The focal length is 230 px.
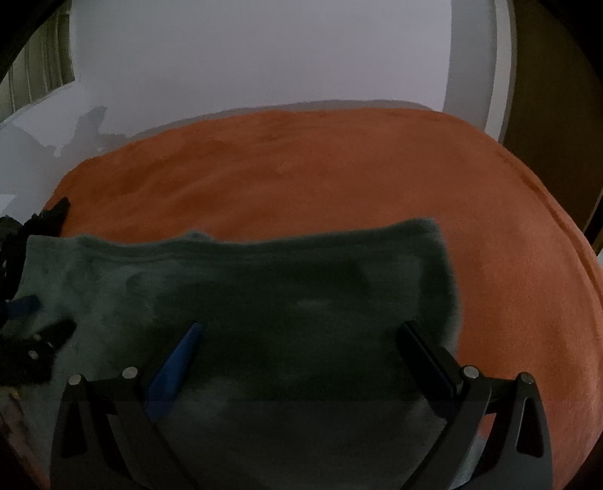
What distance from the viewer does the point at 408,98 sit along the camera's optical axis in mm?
661

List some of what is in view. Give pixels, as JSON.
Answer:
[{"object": "white wall", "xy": [264, 49]}]

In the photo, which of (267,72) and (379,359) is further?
(267,72)

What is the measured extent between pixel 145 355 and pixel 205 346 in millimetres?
40

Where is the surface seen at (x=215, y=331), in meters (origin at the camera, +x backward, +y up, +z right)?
(-0.106, -0.040, -0.042)

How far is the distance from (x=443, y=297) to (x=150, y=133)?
0.943 metres

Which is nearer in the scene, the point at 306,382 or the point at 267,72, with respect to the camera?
the point at 306,382

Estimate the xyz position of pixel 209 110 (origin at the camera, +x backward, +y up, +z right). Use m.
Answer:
(-0.638, 0.483, -0.306)

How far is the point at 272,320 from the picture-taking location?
0.361 feet

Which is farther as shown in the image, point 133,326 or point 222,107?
point 222,107

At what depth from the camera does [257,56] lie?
518 mm

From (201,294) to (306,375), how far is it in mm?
71

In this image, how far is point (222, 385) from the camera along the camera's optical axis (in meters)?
0.088

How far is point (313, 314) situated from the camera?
0.111m

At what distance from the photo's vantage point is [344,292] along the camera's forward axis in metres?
0.116

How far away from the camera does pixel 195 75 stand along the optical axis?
527 millimetres

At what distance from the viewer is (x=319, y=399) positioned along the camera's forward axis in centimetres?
8.7

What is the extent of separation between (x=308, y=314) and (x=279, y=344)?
0.020m
